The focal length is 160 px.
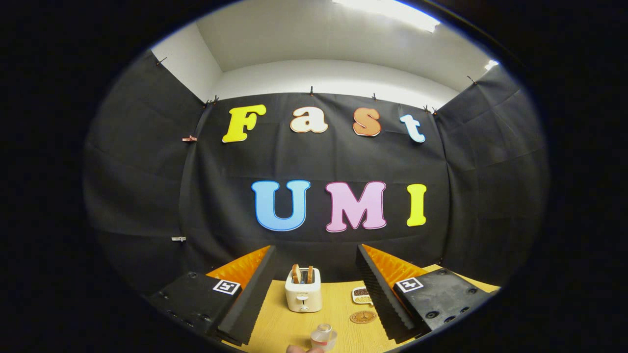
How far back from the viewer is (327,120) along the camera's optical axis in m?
0.966

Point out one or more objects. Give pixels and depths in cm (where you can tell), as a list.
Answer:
- yellow wooden table (280, 324)
- small clear cup (324, 337)
- round brown coaster (363, 316)
- white toaster (303, 290): 39.2 cm

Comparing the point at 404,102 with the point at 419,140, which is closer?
the point at 419,140

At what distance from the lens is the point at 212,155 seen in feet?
2.678

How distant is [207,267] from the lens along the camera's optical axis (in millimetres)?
652

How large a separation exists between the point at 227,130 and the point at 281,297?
1118 millimetres

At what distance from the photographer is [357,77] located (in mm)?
1186

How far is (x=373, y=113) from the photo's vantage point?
1.041 meters

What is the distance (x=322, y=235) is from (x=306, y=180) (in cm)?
33.8

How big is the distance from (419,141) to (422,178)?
34.2 centimetres

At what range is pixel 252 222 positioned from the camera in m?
0.761

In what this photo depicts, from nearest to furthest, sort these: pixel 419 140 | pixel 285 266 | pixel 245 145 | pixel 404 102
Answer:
pixel 285 266, pixel 245 145, pixel 419 140, pixel 404 102

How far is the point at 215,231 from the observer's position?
0.720 metres

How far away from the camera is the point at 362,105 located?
104.7 cm

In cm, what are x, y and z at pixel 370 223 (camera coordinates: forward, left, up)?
(82.2, -28.6, -25.3)

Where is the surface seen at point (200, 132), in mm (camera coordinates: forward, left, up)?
(841, 819, 402)

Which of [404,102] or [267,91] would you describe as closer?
[267,91]

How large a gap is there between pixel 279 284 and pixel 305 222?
1.372 ft
